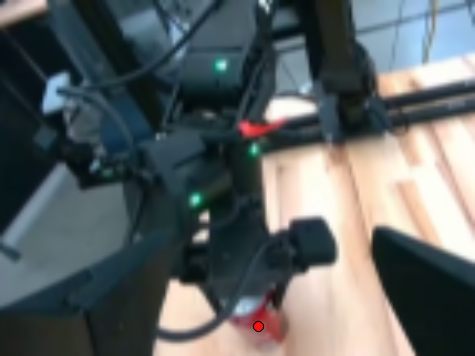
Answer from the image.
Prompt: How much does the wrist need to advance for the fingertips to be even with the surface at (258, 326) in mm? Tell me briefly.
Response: Estimated 192 millimetres.

